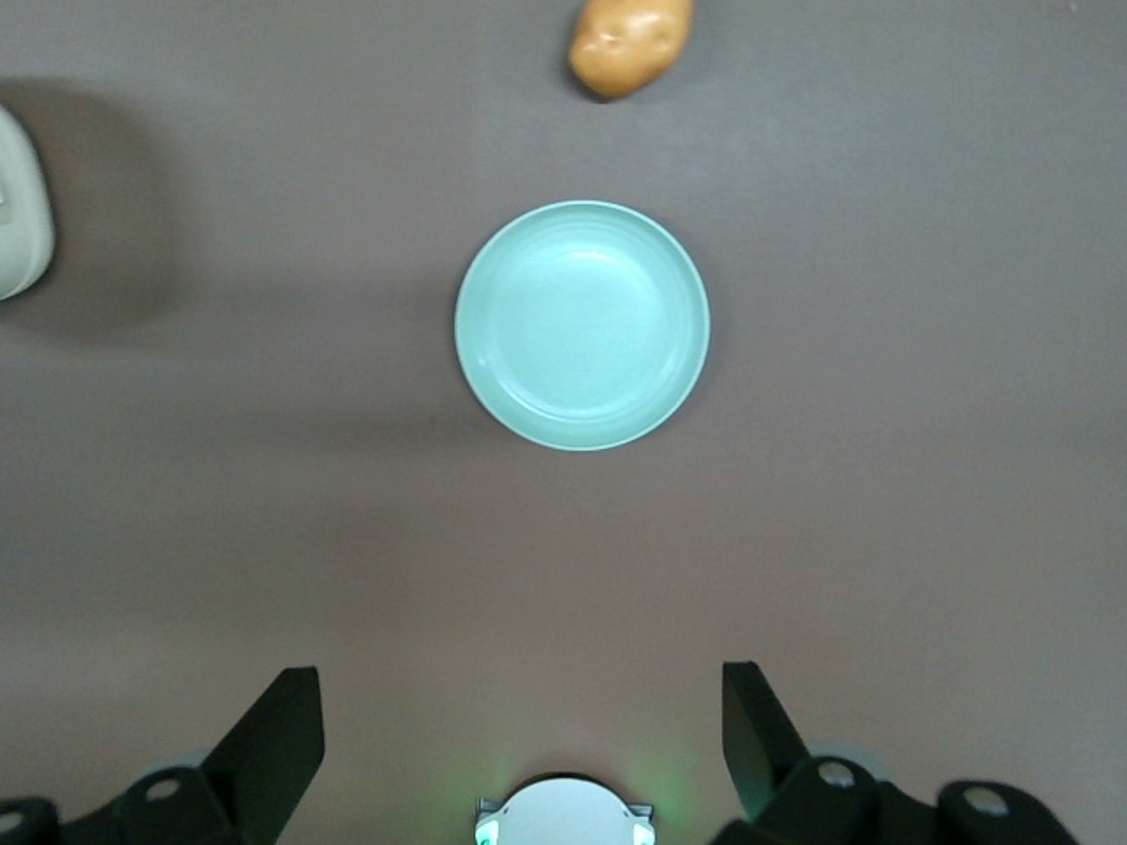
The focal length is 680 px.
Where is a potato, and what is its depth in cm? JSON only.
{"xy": [627, 43], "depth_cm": 44.4}
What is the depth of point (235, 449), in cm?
57.7
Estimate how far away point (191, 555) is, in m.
0.608
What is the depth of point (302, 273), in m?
0.532
